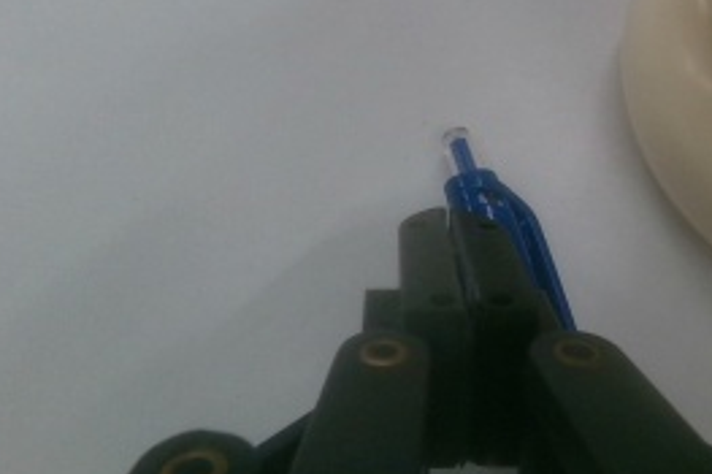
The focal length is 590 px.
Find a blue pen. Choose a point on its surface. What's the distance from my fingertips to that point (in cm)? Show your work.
Where the fingertips would meet: pixel (443, 255), depth ≈ 11.2 cm
Blue pen: pixel (480, 196), depth ≈ 9.8 cm
Ahead = object depth - fingertip depth = 9.8 - 11.2 = -1.4 cm
Right of the fingertips ≈ 0.5 cm
Down from the fingertips ≈ -1.1 cm
Straight-line distance = √(ahead² + right² + down²) = √((-1.4)² + 0.5² + (-1.1)²) = 1.8 cm
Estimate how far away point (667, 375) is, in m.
0.105
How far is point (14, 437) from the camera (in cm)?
10.1
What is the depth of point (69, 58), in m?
0.135
